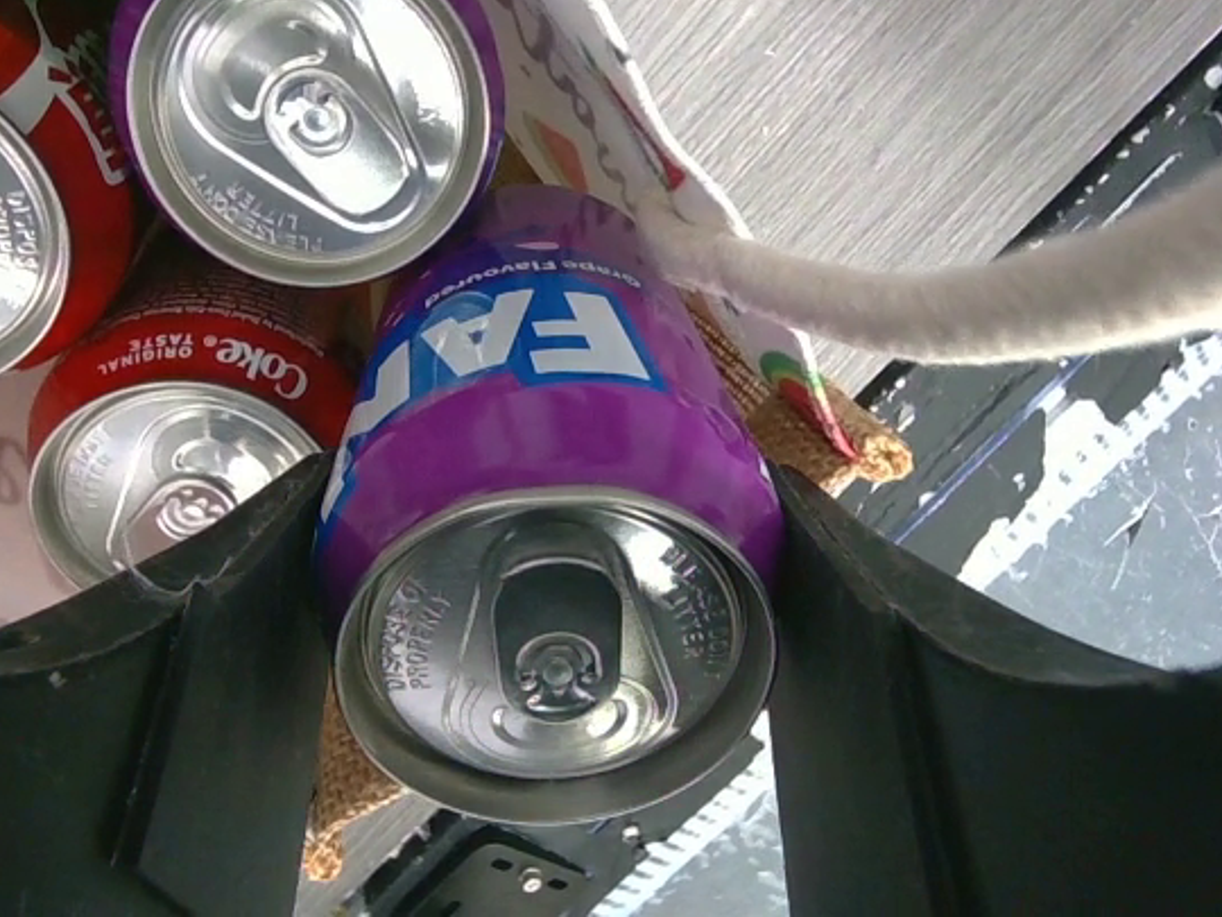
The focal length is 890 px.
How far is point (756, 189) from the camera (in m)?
0.29
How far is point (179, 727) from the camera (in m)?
0.08
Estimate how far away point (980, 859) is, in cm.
6.8
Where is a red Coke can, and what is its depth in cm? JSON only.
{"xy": [3, 175], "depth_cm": 12.9}
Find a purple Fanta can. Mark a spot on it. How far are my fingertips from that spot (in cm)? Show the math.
Where the fingertips would meet: pixel (545, 478), depth ≈ 14.9 cm
Purple Fanta can: pixel (551, 530), depth ≈ 10.3 cm
Forward = object depth - fingertip depth = 10.3 - 14.9 = -4.6 cm
Right of the fingertips ≈ 0.1 cm
Down from the fingertips ≈ 0.1 cm
Total distance = √(forward² + right² + down²) = √((-4.6)² + 0.1² + 0.1²) = 4.6 cm
